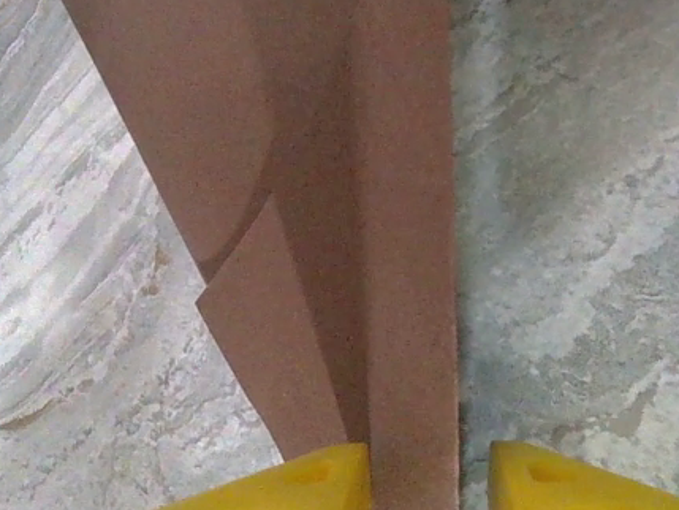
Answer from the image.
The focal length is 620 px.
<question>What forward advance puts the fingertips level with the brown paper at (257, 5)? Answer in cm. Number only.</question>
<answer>5.5</answer>
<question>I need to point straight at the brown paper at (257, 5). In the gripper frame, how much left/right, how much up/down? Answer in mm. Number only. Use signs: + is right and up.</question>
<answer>-32, 62</answer>
